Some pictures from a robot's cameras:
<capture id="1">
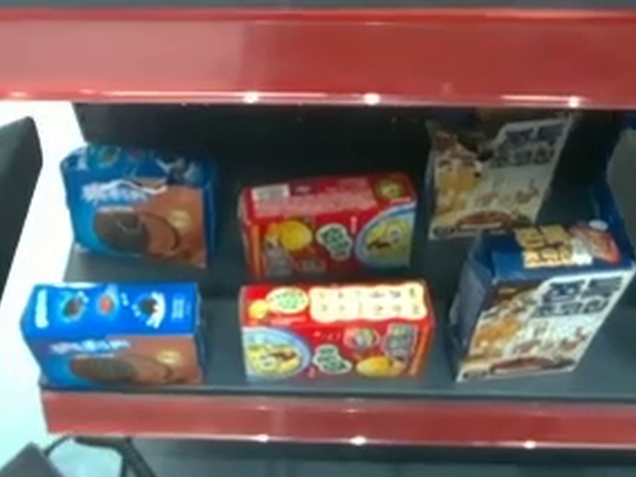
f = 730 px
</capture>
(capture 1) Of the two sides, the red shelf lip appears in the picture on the right.
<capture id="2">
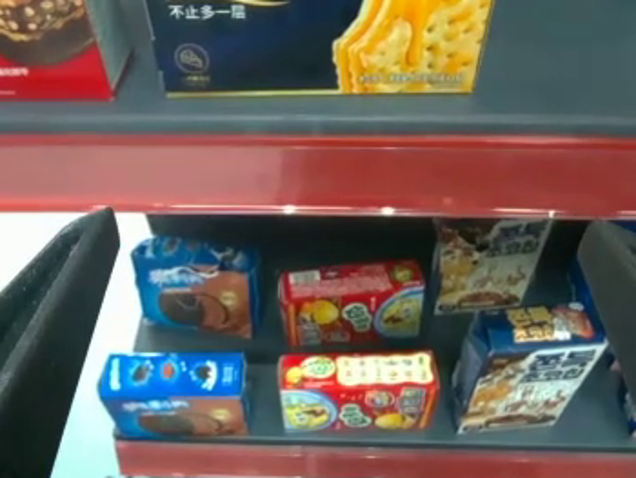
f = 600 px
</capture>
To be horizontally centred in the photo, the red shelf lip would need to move right.
